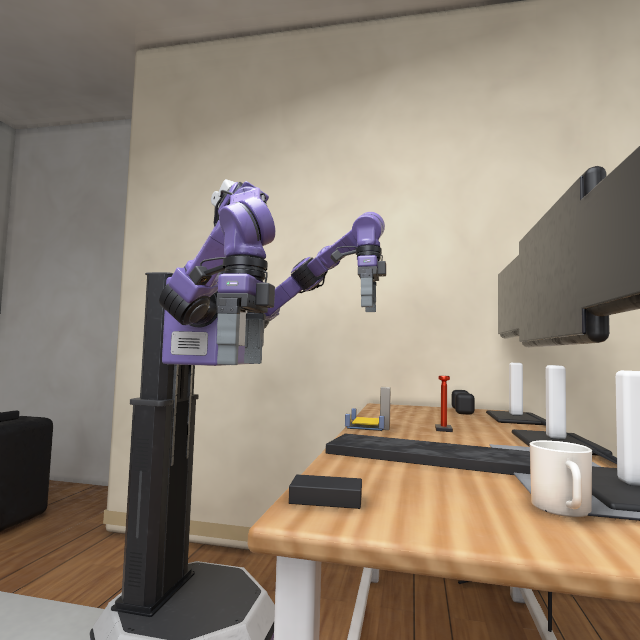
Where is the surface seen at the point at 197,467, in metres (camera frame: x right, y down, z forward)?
(-0.625, 0.753, 2.243)

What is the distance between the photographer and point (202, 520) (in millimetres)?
2215

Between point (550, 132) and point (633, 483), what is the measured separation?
1775mm

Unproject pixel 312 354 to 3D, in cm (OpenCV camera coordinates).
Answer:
(-3.7, 17.0, 216.6)

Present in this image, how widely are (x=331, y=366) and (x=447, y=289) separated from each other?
2.166 feet

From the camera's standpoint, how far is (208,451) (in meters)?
2.238

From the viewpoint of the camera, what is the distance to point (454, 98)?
212.1cm

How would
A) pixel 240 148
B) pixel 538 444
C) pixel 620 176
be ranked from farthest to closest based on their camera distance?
pixel 240 148 → pixel 620 176 → pixel 538 444

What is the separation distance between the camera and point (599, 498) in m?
0.712

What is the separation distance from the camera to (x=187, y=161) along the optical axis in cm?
239.4

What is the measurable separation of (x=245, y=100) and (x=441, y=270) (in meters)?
1.381

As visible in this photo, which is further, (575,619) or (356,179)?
(356,179)

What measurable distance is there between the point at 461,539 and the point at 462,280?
5.352 feet

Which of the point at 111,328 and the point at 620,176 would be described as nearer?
the point at 620,176

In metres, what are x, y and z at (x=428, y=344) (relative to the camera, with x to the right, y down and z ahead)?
(0.507, 0.115, 2.055)

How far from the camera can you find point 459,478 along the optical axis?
2.750ft

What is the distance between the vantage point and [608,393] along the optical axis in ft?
6.183

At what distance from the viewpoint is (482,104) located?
2.091m

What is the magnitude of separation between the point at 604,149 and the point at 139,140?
7.717 feet

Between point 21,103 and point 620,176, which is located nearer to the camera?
point 620,176

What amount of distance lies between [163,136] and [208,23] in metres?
0.625

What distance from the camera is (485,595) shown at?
182.8 centimetres

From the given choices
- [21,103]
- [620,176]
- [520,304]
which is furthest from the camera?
[21,103]
